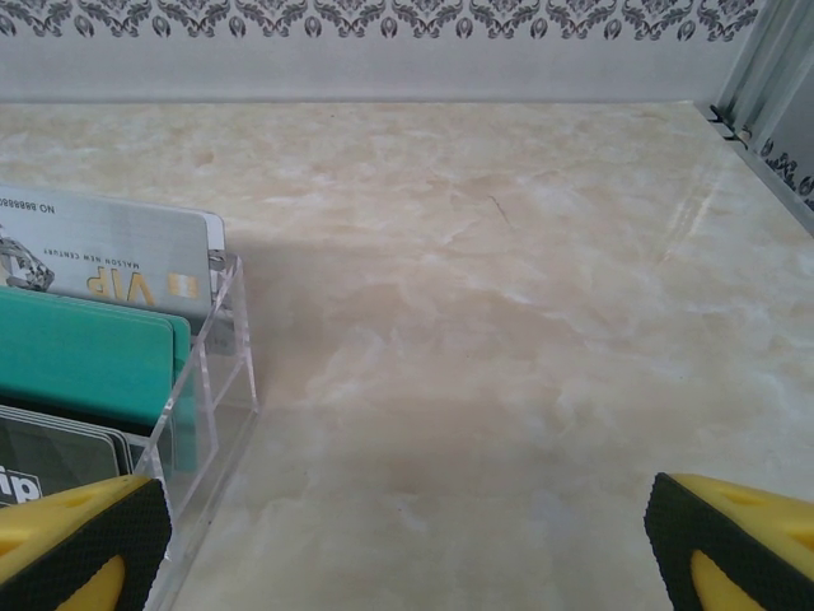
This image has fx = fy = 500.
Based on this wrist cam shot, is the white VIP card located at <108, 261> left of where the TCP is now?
yes

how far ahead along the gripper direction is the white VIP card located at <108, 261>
10 centimetres

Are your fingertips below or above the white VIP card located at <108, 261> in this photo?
below

